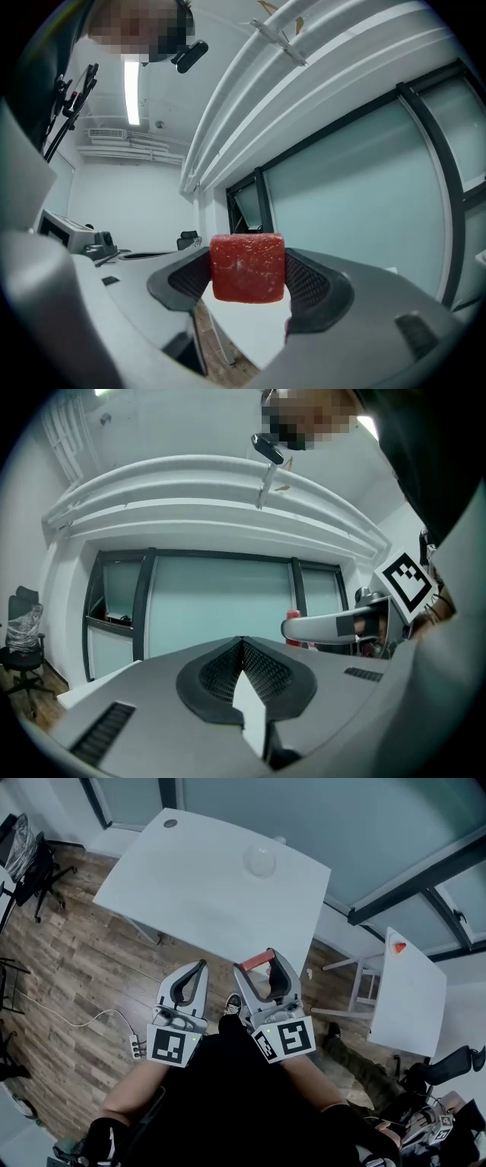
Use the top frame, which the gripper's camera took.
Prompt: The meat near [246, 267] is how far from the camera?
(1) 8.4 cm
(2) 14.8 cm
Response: 1

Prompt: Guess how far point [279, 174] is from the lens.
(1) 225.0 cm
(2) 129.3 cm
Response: 2

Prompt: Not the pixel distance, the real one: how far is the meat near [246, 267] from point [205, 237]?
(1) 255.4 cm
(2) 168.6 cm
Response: 1

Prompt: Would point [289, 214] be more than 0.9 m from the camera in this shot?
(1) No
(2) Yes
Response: 2

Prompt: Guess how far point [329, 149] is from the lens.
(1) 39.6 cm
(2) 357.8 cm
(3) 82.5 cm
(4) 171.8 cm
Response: 3

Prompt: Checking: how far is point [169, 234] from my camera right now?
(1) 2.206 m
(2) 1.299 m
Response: 1

